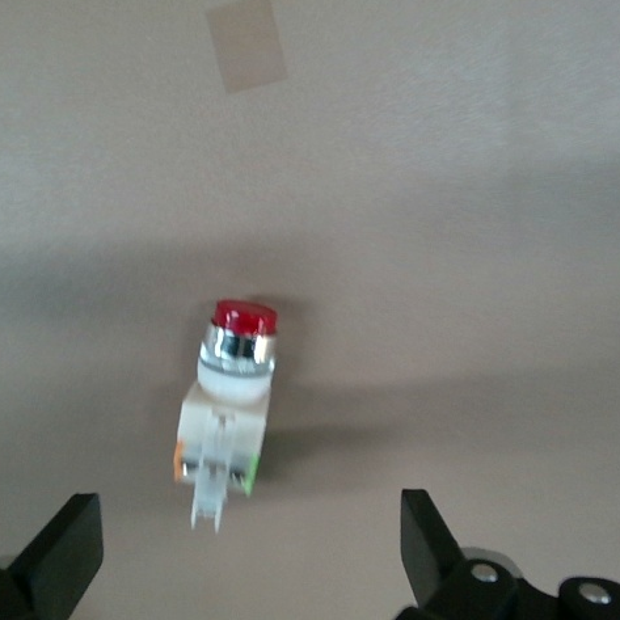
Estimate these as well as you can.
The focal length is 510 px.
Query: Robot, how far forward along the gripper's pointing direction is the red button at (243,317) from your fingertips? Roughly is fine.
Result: approximately 2 centimetres
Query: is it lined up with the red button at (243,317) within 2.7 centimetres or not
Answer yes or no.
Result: no
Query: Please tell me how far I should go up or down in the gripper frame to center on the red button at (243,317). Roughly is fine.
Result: 6 centimetres up
